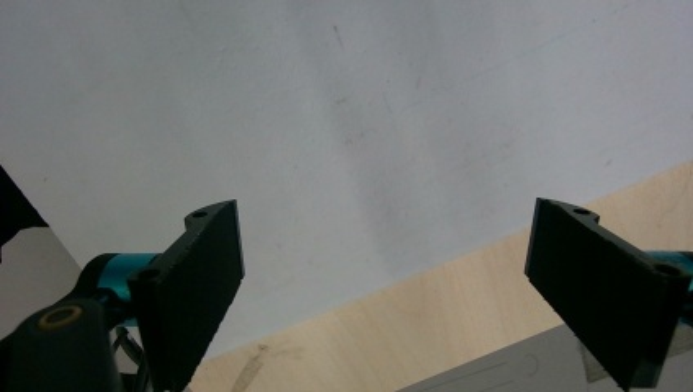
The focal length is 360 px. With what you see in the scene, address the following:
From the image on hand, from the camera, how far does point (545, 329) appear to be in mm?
322

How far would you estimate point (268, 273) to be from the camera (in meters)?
0.267

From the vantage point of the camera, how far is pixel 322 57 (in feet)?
0.747

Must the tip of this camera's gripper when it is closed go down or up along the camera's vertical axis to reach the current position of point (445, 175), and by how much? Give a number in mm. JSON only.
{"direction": "up", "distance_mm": 21}

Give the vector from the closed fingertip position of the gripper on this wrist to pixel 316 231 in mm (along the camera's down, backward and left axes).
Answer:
(20, -148, 31)

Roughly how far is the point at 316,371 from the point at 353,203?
169 millimetres

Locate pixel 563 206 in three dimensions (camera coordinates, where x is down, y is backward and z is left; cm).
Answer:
(0.3, -8.9, -5.5)

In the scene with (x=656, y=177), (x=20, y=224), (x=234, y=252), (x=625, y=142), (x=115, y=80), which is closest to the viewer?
(x=234, y=252)

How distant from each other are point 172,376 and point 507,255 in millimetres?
288

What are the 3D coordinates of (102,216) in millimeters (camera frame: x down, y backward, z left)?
(15, -247, 171)

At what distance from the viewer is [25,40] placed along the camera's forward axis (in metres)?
0.214

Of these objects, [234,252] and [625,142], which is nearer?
[234,252]

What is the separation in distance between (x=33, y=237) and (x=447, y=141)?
1128mm

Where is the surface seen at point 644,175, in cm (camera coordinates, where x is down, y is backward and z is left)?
(-1.5, -26.4, -22.4)

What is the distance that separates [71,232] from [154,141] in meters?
0.092

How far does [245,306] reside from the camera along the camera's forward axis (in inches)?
10.79

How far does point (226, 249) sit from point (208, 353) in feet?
0.776

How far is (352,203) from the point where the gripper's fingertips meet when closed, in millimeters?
144

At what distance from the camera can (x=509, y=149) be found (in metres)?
0.252

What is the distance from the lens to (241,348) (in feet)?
1.008

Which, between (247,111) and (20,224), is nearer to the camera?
(247,111)

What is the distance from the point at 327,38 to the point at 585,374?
1.440 m

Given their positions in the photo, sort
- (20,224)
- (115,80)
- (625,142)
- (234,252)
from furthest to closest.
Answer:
(20,224), (625,142), (115,80), (234,252)

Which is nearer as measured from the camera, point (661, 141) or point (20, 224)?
point (661, 141)

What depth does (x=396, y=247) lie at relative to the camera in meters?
0.268

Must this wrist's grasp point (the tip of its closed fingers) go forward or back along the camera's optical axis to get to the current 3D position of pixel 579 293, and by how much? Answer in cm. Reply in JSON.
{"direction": "back", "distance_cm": 3.1}

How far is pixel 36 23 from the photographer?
21.2 centimetres
